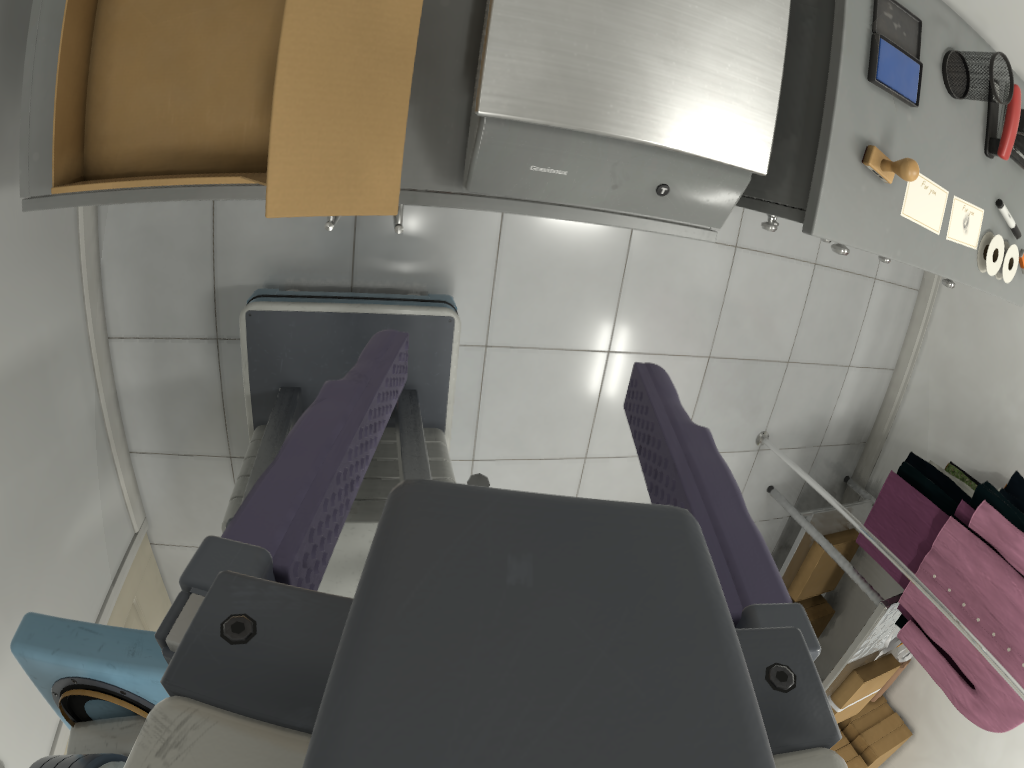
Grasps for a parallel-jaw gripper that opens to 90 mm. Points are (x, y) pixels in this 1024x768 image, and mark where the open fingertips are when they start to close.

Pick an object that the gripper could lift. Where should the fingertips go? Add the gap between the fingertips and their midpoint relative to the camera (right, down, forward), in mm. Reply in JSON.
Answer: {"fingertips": [[894, 184], [904, 153]], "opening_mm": 49, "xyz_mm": [504, -280, 523]}

